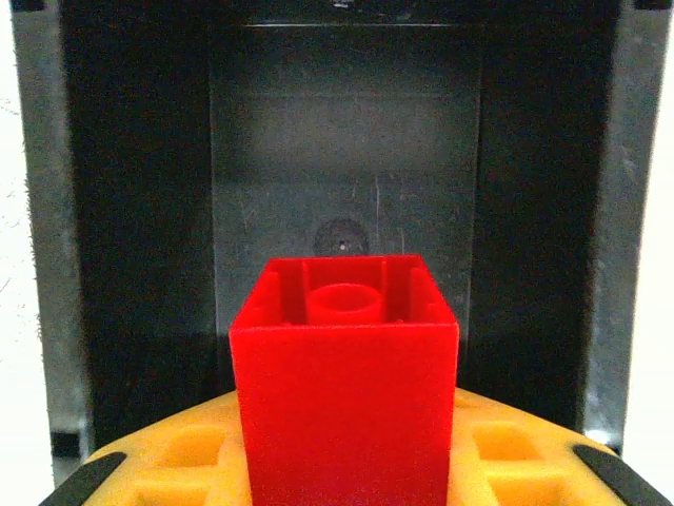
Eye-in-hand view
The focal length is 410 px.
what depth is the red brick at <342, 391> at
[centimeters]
It's about 5.7cm away.

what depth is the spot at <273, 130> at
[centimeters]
It's about 14.9cm away.

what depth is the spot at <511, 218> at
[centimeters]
It's about 12.0cm away.

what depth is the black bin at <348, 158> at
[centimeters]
It's about 15.0cm away.

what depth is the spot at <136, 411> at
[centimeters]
It's about 10.3cm away.

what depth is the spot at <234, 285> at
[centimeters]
It's about 15.8cm away.

